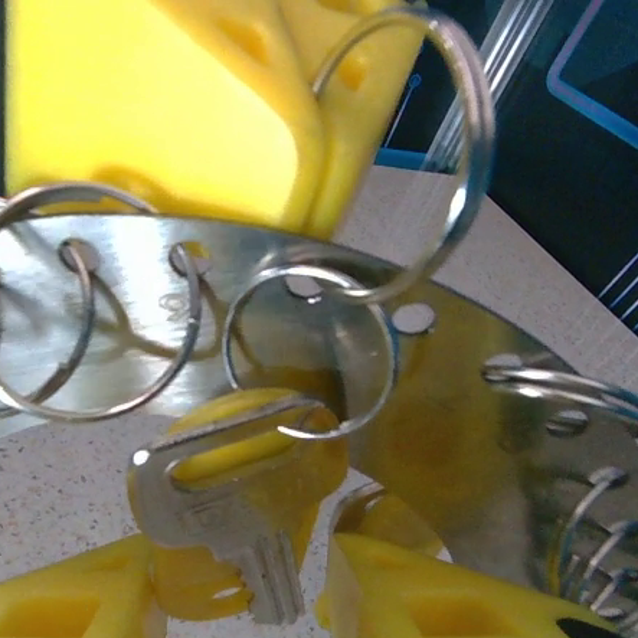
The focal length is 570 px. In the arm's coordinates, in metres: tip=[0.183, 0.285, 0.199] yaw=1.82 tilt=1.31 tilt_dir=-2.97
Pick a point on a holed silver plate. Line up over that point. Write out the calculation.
Holed silver plate: at (497, 447)
Where the gripper would land: (248, 560)
Error right in the picture ~ 0.024 m
Error up in the picture ~ 0.001 m
Picture right, in the arm's axes = (cos(yaw), sin(yaw)) = (cos(1.82), sin(1.82)) = (-0.247, 0.969)
Picture up, in the arm's axes = (-sin(yaw), cos(yaw)) = (-0.969, -0.247)
Move = error right * picture right + error up * picture up = 0.024 * (-0.247, 0.969) + 0.001 * (-0.969, -0.247) = (-0.007, 0.023) m
Goal = tip + move = (0.183, 0.285) + (-0.007, 0.023) = (0.176, 0.308) m
Length of the move = sqrt((-0.007)**2 + 0.023**2) = 0.024 m
Lined up already (within 0.02 m)? 0.024 >= 0.02, so no
